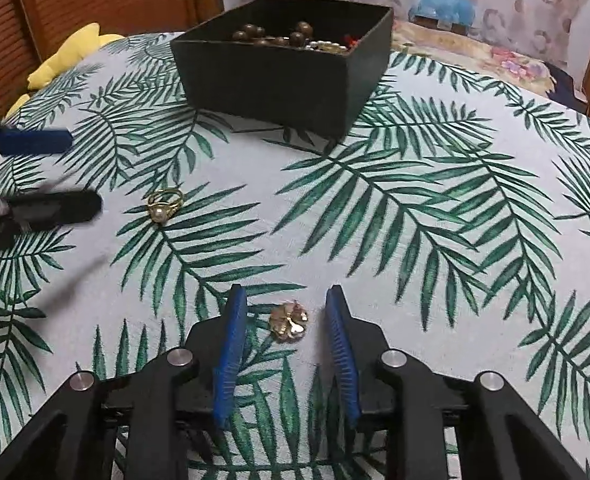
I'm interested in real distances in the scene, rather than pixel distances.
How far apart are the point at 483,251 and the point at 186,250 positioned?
146mm

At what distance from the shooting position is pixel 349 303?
5.29 inches

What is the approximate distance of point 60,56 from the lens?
503mm

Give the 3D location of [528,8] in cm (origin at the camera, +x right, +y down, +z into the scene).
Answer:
(134.8, -126.5, 113.9)

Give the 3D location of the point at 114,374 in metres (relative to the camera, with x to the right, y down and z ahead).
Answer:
(-0.077, 0.060, 0.118)

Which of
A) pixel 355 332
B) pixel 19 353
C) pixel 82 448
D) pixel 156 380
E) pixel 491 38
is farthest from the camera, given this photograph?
pixel 491 38

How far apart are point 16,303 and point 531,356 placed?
265 millimetres

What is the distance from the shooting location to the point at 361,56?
16.9 centimetres

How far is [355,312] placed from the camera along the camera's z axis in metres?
0.131

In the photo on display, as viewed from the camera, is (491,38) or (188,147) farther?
(491,38)

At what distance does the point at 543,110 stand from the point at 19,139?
16.33 inches

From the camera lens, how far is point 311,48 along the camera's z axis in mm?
213

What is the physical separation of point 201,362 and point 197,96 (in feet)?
0.658

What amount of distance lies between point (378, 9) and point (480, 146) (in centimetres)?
14.0

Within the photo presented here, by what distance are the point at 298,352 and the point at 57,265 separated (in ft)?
0.465

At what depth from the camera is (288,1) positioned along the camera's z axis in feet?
0.789

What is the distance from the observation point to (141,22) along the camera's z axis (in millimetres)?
917

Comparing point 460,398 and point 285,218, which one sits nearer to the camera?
point 460,398

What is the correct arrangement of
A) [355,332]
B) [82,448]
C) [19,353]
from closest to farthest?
[82,448] < [355,332] < [19,353]

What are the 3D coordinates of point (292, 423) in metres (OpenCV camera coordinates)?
(-0.001, 0.068, 0.107)

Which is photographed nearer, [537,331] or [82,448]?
[82,448]

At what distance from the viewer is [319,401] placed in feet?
0.366

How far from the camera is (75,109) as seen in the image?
0.845 ft
